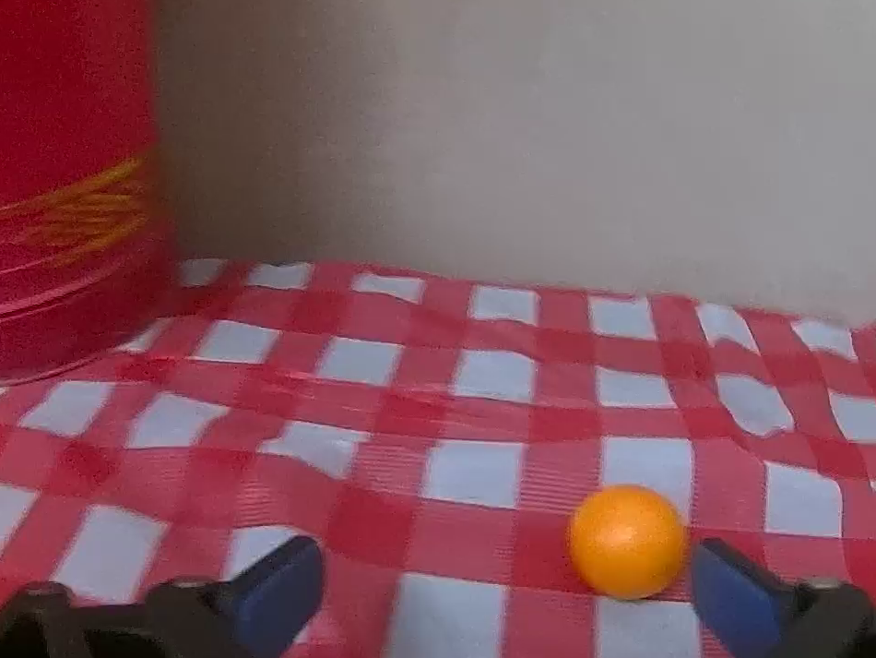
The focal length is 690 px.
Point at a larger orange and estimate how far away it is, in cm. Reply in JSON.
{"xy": [628, 539], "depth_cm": 17.8}
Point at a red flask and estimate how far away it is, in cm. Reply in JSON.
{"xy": [44, 60], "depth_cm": 19.1}
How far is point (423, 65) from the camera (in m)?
0.307
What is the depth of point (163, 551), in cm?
18.5
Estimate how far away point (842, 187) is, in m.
0.323
